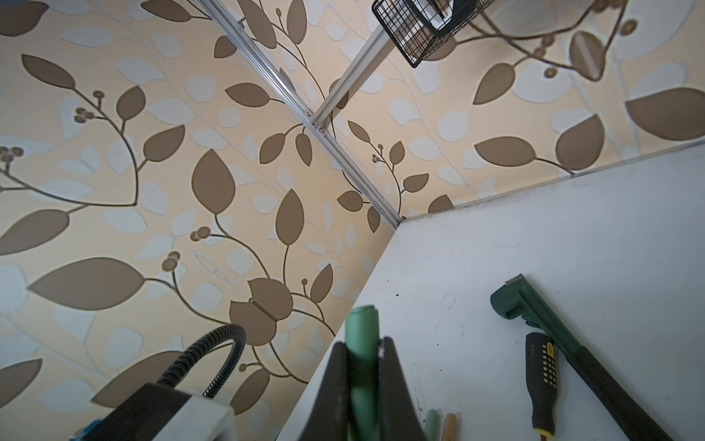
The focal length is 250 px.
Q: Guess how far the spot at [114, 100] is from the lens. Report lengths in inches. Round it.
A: 21 inches.
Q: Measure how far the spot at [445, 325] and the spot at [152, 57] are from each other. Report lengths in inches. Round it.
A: 34 inches.
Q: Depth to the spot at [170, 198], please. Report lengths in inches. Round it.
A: 22 inches.
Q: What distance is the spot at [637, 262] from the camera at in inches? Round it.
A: 12 inches.
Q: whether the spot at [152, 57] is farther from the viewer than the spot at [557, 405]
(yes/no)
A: Yes.
